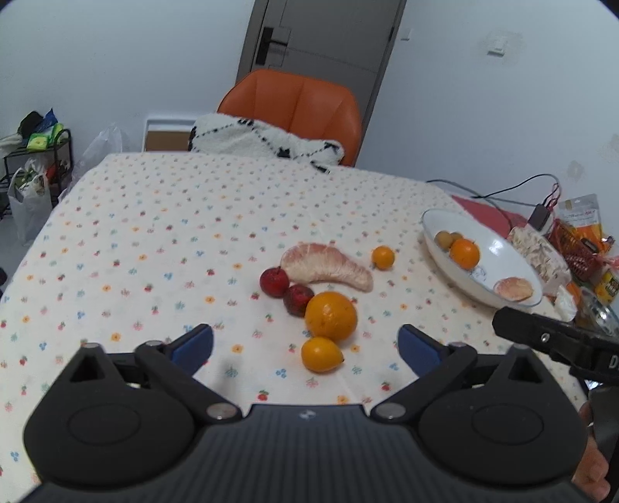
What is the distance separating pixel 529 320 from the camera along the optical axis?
0.428 feet

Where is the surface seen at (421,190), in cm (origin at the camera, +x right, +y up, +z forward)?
(25.0, 14.8, 58.3)

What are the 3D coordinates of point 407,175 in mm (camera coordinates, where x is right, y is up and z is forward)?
(544, 450, 1445)

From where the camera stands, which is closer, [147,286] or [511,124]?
[147,286]

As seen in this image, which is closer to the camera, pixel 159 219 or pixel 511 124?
pixel 159 219

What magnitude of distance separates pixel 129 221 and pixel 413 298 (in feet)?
1.04

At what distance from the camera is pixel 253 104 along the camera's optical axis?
856mm

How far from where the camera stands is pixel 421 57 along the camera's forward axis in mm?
1222

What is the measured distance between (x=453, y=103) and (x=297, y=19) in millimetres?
977

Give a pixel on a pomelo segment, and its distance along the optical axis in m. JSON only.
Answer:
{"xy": [327, 265], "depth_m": 0.269}

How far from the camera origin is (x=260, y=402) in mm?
164

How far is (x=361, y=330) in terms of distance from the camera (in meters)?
0.23

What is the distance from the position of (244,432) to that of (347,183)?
19.19 inches

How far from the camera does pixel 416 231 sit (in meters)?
0.41

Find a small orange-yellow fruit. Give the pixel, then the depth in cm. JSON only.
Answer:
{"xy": [321, 354], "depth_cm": 18.5}

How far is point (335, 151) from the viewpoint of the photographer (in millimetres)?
842

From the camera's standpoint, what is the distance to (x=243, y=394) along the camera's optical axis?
0.542ft

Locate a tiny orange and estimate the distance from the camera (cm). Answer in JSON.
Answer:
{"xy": [383, 257], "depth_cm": 30.2}

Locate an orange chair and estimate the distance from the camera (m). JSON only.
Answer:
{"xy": [294, 105], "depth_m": 0.895}

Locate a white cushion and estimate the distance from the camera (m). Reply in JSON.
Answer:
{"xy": [263, 141], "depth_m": 0.809}

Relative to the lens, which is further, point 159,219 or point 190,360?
point 159,219

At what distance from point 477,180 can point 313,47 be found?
1.18 m

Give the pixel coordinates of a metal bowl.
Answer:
[598,313]
